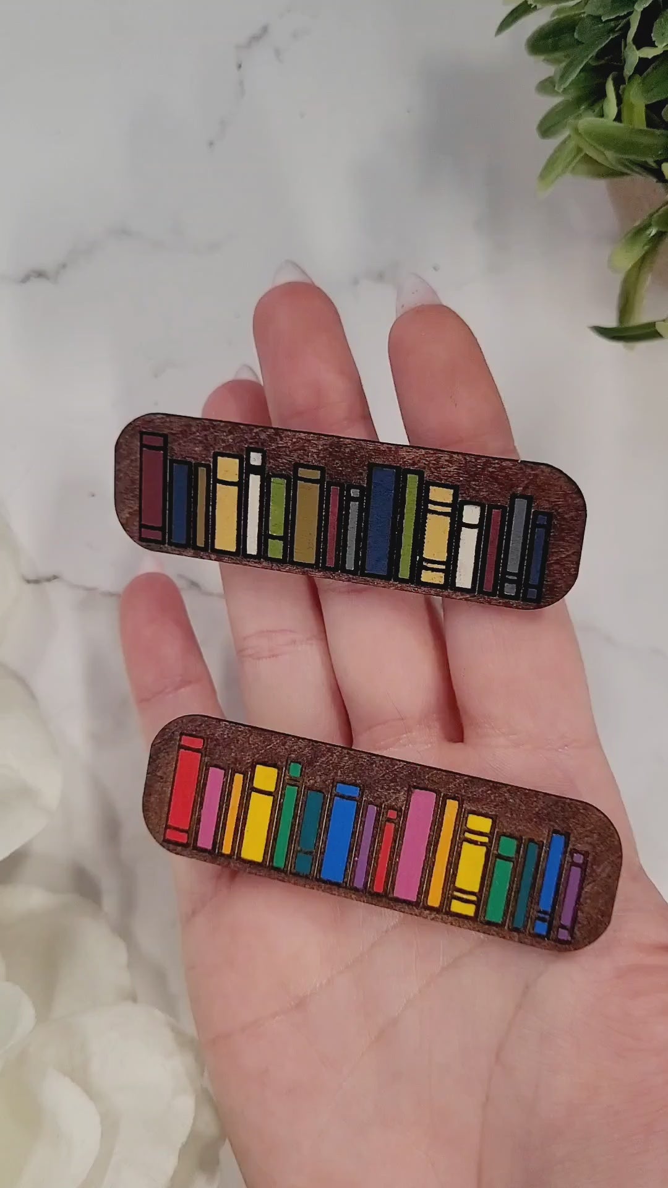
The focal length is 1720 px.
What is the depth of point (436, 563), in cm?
27.8
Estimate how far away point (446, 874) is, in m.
0.277
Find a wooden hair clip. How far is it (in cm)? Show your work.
Pixel: (383, 831)
Opposite edges: (148, 773), (615, 888)
Span in pixels = √((615 − 148)² + (888 − 773)²) = 481 px
True span ≈ 7.8 cm
Distance = focal length × true span / span in pixels = 1720 × 7.8 / 481 = 27.9 cm
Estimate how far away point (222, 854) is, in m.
0.282
